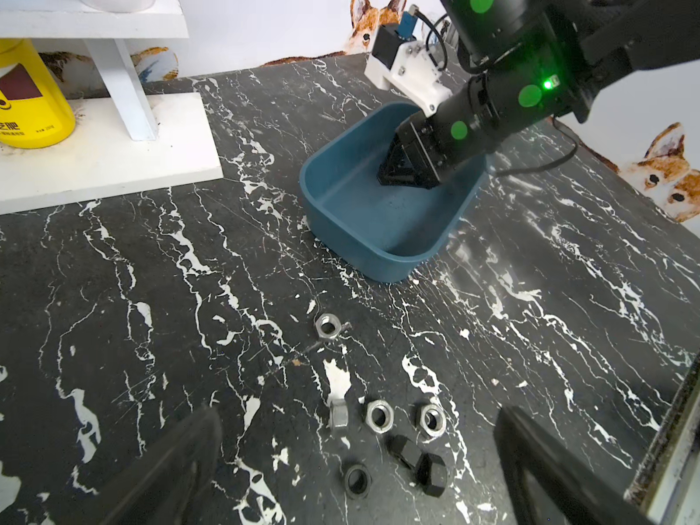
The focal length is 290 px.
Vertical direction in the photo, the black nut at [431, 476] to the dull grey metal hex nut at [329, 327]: up.
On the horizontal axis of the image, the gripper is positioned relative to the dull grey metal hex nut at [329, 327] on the right.
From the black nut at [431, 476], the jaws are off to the left as seen in the photo.
